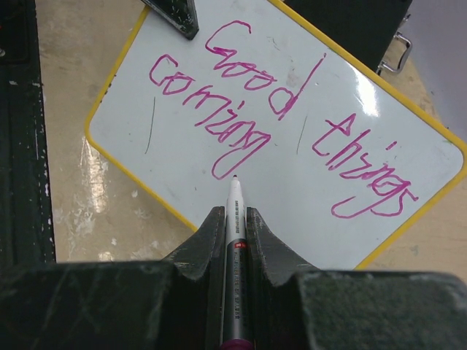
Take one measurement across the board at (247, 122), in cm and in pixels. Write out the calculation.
Actual size ≈ 29.4 cm
Opposite edges: (132, 34), (396, 237)
Size in the image = √((396 - 132)² + (237 - 34)²) = 333 px
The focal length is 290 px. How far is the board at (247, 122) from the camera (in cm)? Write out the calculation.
Distance from the camera = focal length × actual size / size in the image = 290 × 29.4 / 333 = 25.6 cm
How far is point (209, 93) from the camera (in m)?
0.26
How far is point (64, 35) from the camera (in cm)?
46.3
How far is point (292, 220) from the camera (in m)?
0.26
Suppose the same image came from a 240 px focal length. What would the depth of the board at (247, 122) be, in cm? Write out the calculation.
Distance from the camera = focal length × actual size / size in the image = 240 × 29.4 / 333 = 21.2 cm
